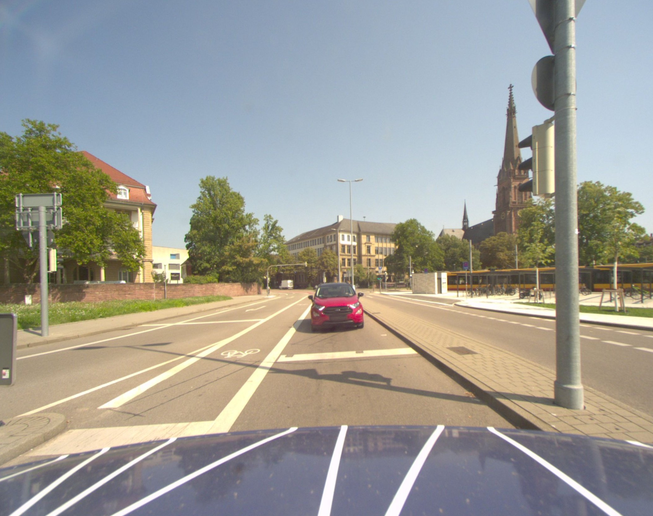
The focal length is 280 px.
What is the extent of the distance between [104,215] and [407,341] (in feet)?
126

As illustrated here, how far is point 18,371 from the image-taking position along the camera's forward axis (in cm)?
682

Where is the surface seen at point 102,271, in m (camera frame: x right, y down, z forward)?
(-31.83, 2.11, 43.09)

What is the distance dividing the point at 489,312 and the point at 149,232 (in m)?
51.6

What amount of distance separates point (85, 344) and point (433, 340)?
11.3 meters

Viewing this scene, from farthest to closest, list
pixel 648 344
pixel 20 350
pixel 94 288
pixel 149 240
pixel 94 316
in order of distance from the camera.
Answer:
pixel 149 240, pixel 94 288, pixel 94 316, pixel 20 350, pixel 648 344

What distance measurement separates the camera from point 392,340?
24.9 feet

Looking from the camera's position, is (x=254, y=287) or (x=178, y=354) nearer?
(x=178, y=354)

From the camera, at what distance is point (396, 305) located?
18729 mm

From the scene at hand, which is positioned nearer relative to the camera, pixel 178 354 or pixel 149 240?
pixel 178 354

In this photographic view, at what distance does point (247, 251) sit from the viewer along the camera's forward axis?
51452mm

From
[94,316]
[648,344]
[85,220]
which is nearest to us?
[648,344]

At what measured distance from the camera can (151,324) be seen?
14986 mm

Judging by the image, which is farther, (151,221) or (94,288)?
(151,221)

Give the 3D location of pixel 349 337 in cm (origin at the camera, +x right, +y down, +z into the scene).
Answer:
(76, 245, 855)

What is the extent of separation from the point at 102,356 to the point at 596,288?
144 feet

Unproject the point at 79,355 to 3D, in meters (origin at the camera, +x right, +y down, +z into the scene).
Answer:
(-6.92, 2.78, 8.30)

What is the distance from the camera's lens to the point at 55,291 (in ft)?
107

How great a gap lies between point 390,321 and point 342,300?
232 centimetres

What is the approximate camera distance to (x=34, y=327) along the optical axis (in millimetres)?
12642

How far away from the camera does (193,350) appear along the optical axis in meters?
8.16

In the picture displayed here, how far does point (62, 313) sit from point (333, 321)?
1630 cm

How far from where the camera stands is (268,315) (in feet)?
55.0
